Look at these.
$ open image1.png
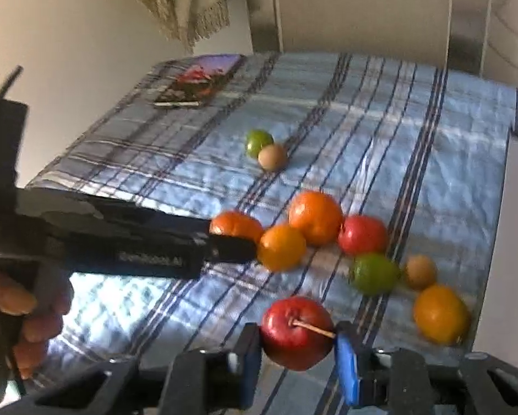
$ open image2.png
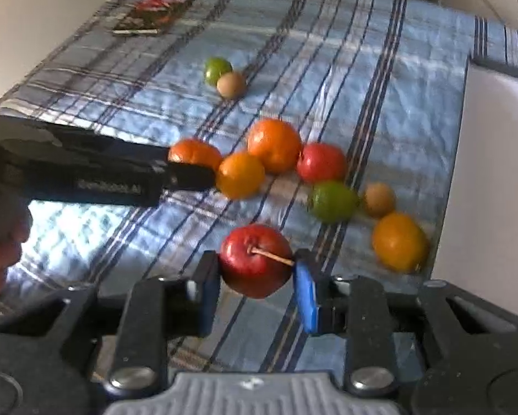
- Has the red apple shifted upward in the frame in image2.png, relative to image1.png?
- Yes.
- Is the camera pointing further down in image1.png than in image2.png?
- No.
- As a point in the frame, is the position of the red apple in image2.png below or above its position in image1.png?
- Above.
